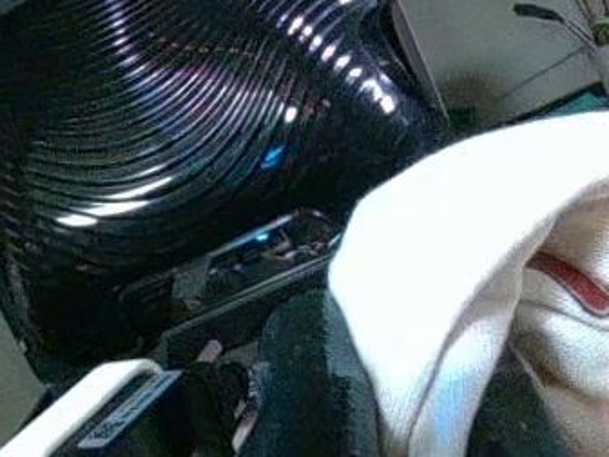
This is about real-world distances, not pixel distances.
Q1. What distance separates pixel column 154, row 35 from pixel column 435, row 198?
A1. approx 0.628 m

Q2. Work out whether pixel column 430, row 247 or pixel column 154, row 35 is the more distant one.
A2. Farther: pixel column 154, row 35

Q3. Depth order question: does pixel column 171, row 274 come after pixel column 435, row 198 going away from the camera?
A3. Yes.

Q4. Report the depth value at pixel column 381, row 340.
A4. 0.069 m from the camera.

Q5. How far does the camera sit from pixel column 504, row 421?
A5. Approximately 0.063 m.

